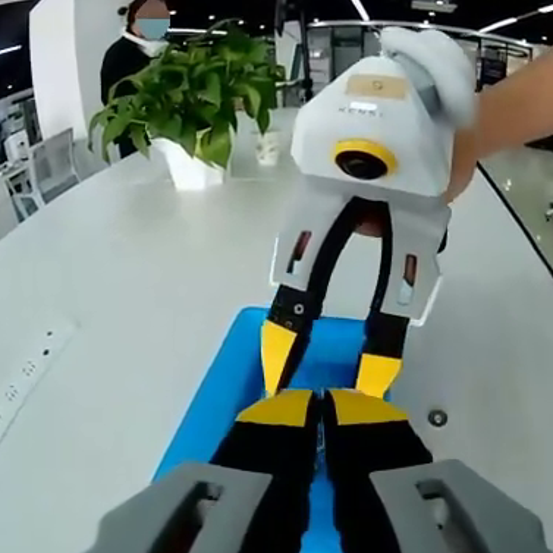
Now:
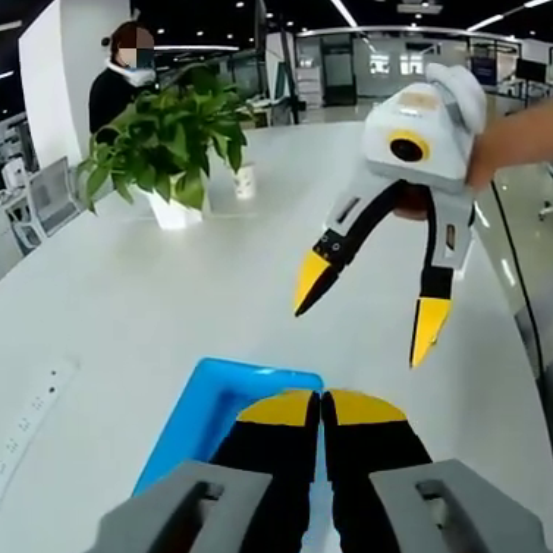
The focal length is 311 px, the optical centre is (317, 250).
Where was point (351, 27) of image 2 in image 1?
[363, 20]
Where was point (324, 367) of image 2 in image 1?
hidden
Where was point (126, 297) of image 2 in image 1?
[138, 253]
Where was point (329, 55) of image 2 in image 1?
[339, 47]
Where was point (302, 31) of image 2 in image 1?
[314, 22]
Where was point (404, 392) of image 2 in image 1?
[464, 353]
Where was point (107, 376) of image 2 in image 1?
[114, 336]
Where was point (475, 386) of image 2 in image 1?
[531, 349]
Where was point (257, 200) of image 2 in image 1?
[278, 167]
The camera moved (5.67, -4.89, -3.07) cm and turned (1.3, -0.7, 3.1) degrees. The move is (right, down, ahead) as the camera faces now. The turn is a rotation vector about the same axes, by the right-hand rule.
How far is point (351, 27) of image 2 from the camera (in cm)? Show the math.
In image 1: (363, 20)
Lens distortion: too large to triangulate
Depth ~ 473.7 cm
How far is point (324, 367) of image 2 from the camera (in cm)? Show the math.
In image 1: hidden, so can't triangulate
Depth ~ 31.8 cm
